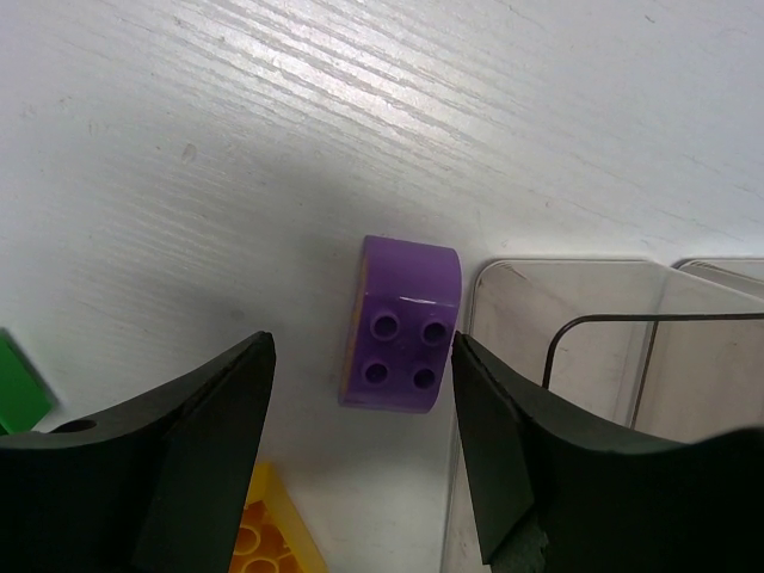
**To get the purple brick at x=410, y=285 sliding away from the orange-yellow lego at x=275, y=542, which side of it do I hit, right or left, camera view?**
Left.

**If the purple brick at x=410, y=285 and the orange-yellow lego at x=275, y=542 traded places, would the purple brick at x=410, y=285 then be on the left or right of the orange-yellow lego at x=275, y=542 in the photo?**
Left.

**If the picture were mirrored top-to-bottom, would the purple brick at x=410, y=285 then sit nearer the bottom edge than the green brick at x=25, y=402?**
Yes.

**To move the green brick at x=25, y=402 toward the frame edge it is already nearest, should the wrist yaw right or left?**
Right.

